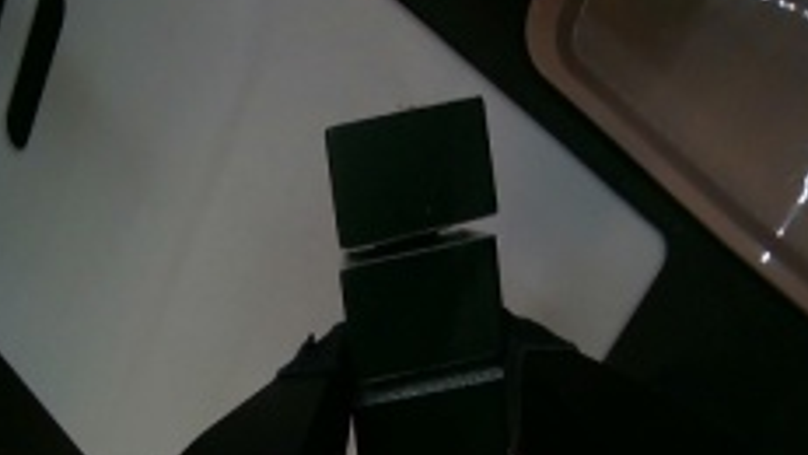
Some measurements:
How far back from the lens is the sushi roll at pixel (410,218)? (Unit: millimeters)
120 mm
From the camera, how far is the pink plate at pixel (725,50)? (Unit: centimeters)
22.2 cm
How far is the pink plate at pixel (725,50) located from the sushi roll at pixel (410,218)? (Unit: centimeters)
17.7 cm
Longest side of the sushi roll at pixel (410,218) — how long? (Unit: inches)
1.3 in
